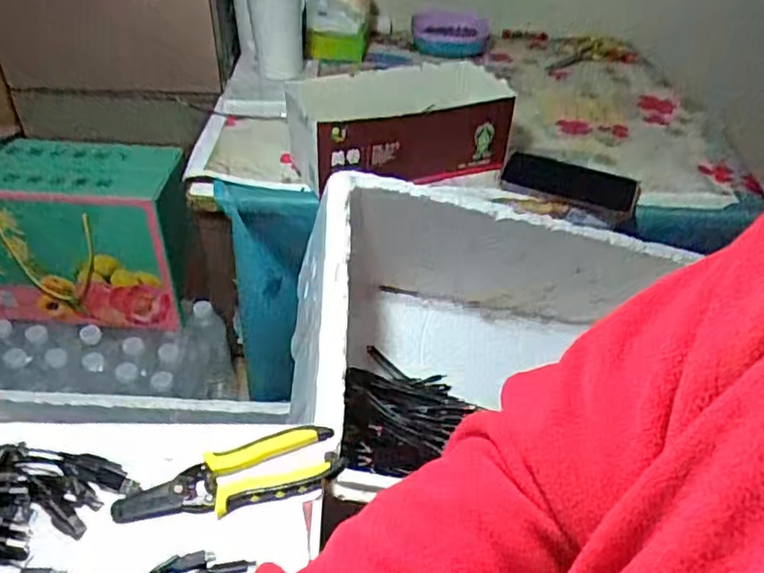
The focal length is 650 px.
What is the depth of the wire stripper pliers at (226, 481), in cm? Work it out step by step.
Edge pixels: (113, 520), (335, 452)
Physical span across the view ~ 17.8 cm
Span in pixels = sqrt((335 - 113)**2 + (520 - 452)**2) = 232 px
Distance = focal length * physical span / span in pixels = 650 * 17.8 / 232 = 49.9 cm
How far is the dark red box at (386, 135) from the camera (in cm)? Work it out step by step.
Edge pixels: (288, 133), (514, 111)
Physical span across the view ~ 28.1 cm
Span in pixels = sqrt((514 - 288)**2 + (133 - 111)**2) = 227 px
Distance = focal length * physical span / span in pixels = 650 * 28.1 / 227 = 80.5 cm
